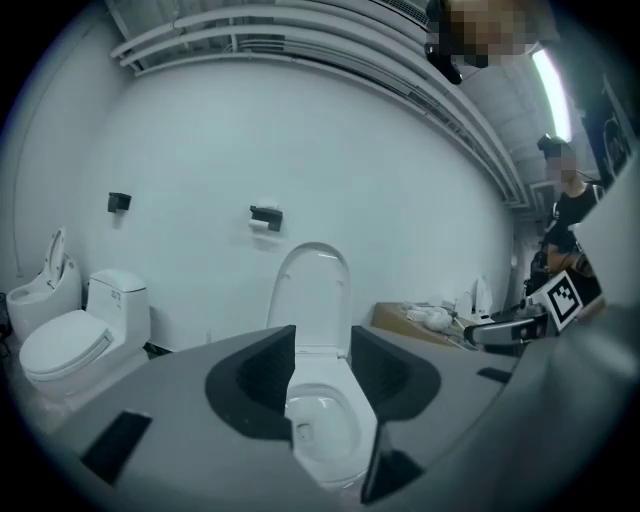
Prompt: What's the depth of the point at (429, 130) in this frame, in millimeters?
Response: About 1153 millimeters from the camera.

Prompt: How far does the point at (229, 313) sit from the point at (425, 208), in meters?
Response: Around 1.656 meters, point to point.

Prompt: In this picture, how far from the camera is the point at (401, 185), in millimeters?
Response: It's about 1054 millimeters away.

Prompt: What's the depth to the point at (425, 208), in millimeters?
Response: Maybe 1127 millimeters.

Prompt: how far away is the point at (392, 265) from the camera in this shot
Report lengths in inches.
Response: 41.3 inches, roughly.

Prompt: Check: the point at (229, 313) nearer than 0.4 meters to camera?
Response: nope

